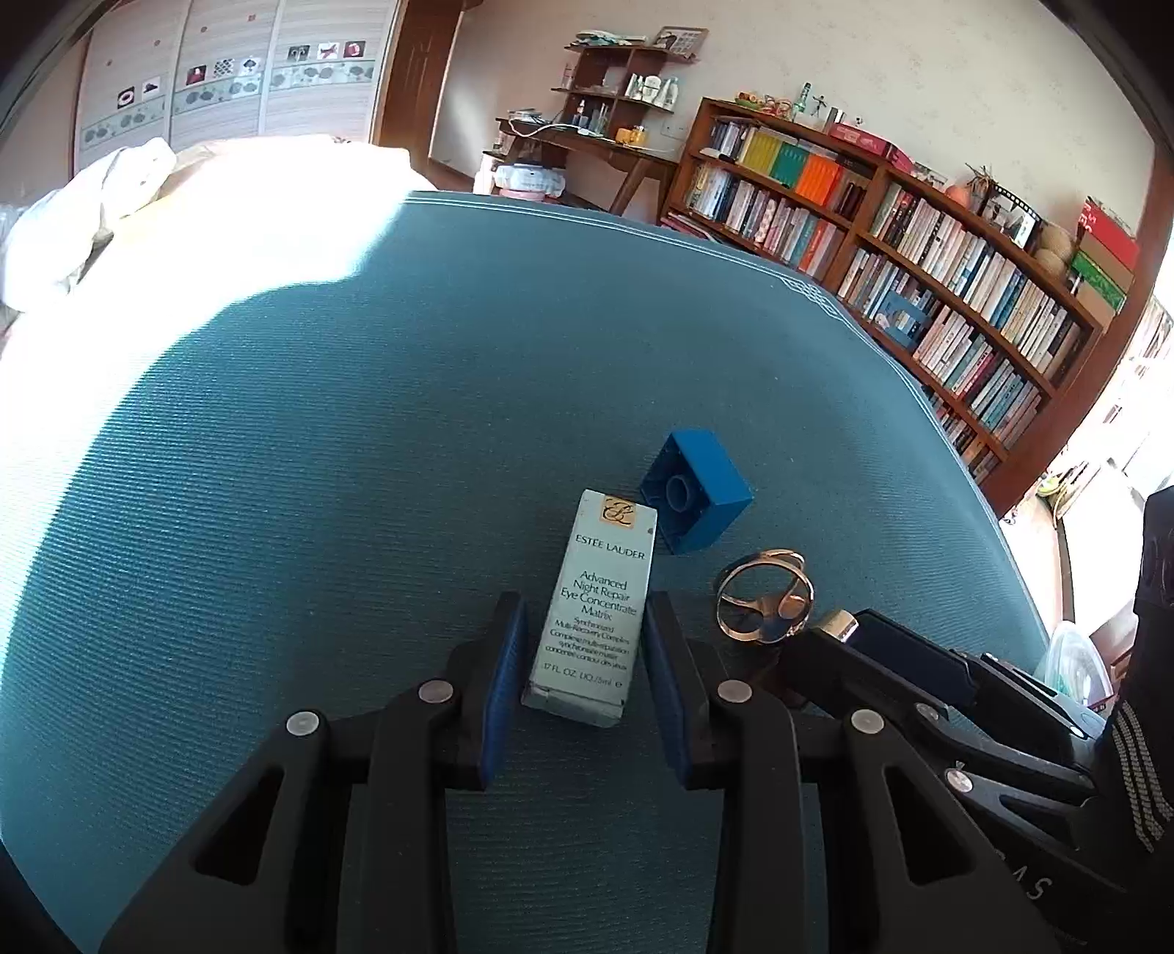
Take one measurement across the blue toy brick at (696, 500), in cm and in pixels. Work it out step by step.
True size ~ 3.7 cm
Opposite edges: (661, 446), (720, 535)
Apparent size = sqrt((720 - 661)**2 + (535 - 446)**2) = 107 px
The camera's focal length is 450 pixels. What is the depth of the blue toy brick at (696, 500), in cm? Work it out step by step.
Distance from the camera = focal length * true size / apparent size = 450 * 3.7 / 107 = 15.6 cm
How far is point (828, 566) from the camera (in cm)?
17.0
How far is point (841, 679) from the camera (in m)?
0.096
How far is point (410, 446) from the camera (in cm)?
15.6
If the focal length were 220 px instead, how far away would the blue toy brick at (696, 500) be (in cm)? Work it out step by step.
Distance from the camera = focal length * true size / apparent size = 220 * 3.7 / 107 = 7.6 cm
